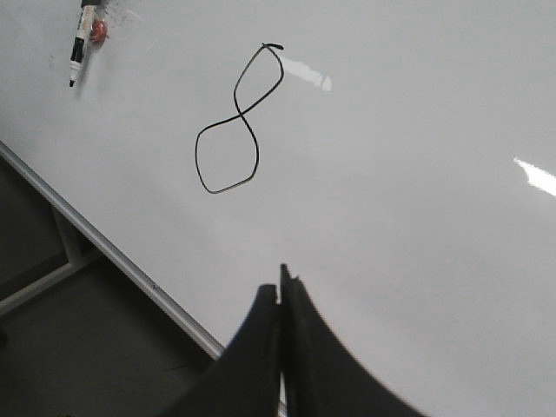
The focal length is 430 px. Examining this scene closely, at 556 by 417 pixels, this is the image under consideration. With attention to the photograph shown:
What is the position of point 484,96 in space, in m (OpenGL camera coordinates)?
(0.154, 0.075, -0.318)

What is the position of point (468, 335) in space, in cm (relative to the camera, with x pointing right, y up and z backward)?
(14.3, -10.2, -32.0)

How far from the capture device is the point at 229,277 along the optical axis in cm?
43.7

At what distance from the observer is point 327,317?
0.38 meters

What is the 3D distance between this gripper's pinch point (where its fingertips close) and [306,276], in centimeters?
27.8

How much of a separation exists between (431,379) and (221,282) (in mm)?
214

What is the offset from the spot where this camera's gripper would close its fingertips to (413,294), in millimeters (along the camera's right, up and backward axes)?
(106, -45, -224)

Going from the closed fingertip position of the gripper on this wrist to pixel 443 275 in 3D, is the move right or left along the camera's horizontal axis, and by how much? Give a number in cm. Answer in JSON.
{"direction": "right", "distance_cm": 12.6}

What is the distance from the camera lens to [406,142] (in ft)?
1.13

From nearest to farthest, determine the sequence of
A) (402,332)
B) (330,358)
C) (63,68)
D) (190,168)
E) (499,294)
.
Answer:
(330,358) → (499,294) → (402,332) → (190,168) → (63,68)

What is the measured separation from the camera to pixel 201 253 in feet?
1.50

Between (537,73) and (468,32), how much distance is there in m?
0.06

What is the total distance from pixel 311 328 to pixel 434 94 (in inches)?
11.61

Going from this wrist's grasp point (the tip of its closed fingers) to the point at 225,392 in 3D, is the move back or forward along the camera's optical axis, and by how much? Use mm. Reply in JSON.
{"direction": "back", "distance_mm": 49}

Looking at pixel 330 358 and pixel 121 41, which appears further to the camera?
pixel 121 41

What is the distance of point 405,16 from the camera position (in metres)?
0.35

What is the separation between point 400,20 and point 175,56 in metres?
0.25

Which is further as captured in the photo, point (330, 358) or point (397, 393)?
point (397, 393)

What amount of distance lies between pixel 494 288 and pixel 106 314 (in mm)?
961

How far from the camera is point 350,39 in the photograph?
373mm

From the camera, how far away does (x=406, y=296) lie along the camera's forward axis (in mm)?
344

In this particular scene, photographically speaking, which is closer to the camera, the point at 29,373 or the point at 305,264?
the point at 305,264

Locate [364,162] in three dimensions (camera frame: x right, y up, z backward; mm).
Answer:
(76, 30, -364)

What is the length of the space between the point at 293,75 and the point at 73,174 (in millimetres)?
335

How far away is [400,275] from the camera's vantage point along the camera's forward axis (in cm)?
34.6

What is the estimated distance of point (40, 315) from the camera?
1.11m

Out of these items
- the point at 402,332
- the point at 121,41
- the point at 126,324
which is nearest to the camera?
the point at 402,332
